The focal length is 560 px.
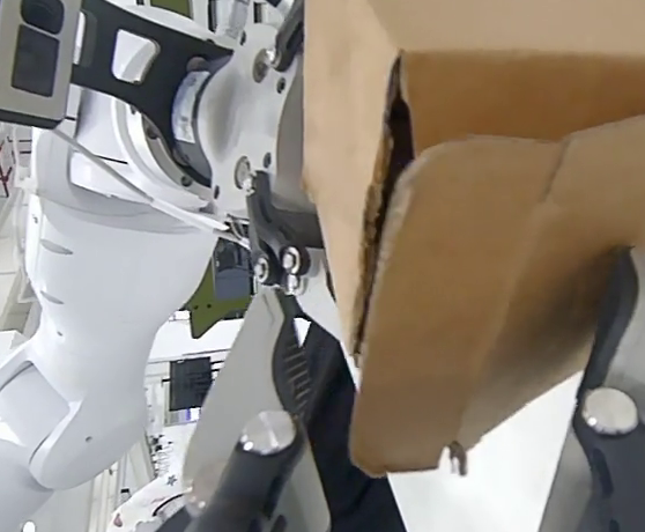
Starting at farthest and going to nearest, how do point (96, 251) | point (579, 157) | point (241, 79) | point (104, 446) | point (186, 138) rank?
point (104, 446) → point (96, 251) → point (186, 138) → point (241, 79) → point (579, 157)

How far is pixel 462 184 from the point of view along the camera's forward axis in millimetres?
87

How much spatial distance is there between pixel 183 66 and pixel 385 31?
167 millimetres

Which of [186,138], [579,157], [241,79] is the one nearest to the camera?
[579,157]

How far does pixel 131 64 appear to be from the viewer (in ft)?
0.771

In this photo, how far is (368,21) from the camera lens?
10.0 centimetres

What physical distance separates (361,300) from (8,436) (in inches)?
17.42

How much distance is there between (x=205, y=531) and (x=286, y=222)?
0.135m

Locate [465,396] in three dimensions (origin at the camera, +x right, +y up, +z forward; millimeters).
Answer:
(30, -28, 118)

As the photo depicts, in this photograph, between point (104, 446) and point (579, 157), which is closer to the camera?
point (579, 157)

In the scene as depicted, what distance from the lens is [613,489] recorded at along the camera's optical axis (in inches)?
2.61

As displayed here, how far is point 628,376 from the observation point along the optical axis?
0.263ft

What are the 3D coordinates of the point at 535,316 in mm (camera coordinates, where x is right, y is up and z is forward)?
(44, -10, 110)

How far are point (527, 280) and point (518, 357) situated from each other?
2.4 cm

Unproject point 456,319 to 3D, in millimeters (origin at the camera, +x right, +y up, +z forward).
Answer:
(25, -10, 105)

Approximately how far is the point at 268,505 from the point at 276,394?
0.088 feet

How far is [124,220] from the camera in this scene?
0.359 metres

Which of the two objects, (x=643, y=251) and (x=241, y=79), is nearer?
(x=643, y=251)

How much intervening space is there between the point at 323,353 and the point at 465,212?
0.582 m

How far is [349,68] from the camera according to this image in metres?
0.113

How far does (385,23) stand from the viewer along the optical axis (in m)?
0.093

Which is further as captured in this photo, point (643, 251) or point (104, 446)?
point (104, 446)

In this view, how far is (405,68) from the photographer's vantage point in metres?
0.087
